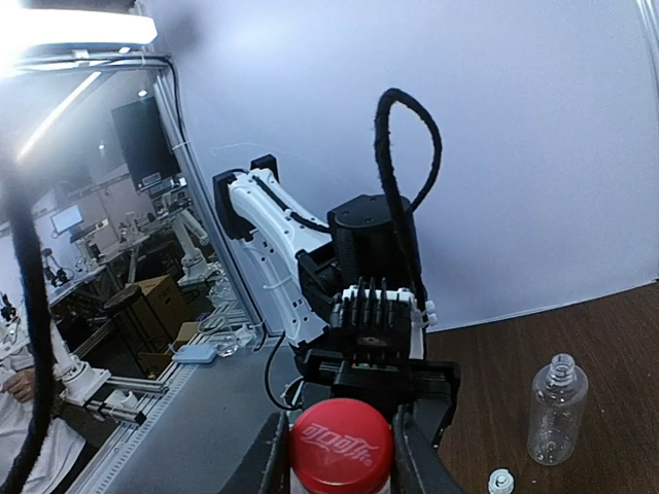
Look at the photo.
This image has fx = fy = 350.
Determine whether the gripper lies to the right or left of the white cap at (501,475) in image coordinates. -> left
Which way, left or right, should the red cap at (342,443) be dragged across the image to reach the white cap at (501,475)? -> right
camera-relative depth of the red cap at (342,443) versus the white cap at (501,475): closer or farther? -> closer
